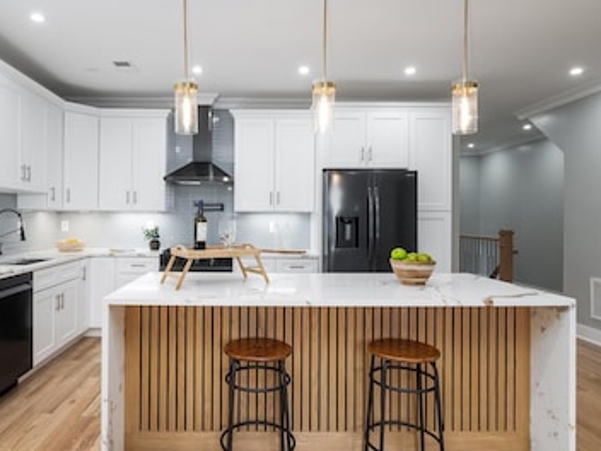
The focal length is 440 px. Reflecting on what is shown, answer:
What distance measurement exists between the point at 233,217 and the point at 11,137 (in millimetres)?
2447

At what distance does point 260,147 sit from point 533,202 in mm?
5681

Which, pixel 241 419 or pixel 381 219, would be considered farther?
pixel 381 219

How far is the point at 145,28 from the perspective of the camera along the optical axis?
3.19 m

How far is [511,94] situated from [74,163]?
4.99m

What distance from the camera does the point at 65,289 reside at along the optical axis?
395 centimetres

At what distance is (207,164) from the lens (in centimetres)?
466

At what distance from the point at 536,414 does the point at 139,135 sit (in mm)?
4314

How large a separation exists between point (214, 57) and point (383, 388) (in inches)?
120

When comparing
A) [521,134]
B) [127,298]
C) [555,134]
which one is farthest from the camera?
[521,134]

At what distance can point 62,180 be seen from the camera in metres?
4.54

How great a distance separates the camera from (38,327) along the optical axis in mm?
3419

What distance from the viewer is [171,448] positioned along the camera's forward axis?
2367 mm

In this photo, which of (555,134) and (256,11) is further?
(555,134)

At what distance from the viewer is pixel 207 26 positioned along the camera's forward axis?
10.5ft

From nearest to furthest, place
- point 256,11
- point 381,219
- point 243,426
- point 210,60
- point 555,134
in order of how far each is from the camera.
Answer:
point 243,426
point 256,11
point 210,60
point 381,219
point 555,134

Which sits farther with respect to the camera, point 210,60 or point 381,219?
point 381,219

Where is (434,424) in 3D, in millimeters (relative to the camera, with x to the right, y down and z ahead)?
(706, 1077, 2536)

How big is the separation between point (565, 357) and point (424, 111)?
10.8ft

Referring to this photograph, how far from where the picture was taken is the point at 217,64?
401 centimetres

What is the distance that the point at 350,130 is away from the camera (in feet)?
16.2

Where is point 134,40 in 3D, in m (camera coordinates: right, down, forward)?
(-1.35, -1.49, 3.40)

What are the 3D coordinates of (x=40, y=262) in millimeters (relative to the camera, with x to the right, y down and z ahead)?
(-2233, 312, 3560)
